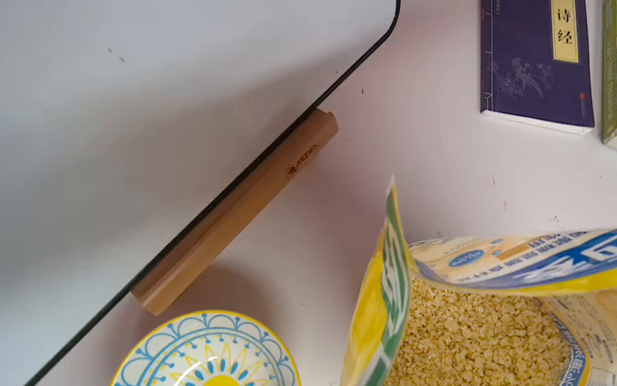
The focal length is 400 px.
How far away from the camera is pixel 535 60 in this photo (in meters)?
0.425

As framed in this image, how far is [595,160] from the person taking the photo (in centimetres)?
40.4

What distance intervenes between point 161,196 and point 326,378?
0.186 metres

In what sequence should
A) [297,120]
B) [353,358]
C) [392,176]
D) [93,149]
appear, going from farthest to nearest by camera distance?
1. [392,176]
2. [297,120]
3. [93,149]
4. [353,358]

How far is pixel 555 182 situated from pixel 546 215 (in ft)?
0.128

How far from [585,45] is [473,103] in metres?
0.164

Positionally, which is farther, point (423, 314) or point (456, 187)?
point (456, 187)

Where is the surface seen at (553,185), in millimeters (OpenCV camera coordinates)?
(264, -8, 392)

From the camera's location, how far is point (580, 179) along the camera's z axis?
1.298 ft

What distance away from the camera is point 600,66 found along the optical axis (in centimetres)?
43.8

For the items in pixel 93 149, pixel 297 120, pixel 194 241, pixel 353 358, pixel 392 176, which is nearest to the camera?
pixel 353 358

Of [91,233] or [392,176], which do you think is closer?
[91,233]

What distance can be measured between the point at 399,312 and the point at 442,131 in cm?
34.4

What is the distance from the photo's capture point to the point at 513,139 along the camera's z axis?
405mm

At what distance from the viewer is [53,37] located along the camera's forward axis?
8.05 inches

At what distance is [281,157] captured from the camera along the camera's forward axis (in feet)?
1.051

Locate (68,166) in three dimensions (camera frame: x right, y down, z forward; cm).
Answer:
(-12.0, -1.1, 23.2)

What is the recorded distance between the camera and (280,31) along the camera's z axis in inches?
11.29

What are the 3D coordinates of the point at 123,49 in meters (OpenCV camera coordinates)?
(-0.090, -0.067, 0.226)

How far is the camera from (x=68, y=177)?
0.235 m

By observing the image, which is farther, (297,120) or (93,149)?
(297,120)

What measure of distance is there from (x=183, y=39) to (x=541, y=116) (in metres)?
0.359

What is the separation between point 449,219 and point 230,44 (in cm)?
24.1
